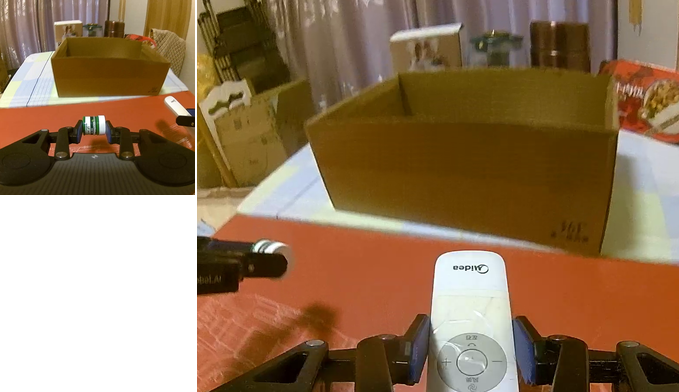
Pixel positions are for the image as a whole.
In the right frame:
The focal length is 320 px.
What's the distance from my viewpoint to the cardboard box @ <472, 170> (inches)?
About 11.6 in.
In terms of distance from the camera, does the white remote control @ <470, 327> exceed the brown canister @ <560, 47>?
No.
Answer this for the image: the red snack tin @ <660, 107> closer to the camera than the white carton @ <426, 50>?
Yes.
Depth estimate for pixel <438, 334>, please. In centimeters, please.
Estimated at 12.7 cm.
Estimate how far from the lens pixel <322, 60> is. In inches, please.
Around 66.3 in.
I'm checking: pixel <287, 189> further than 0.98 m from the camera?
No.
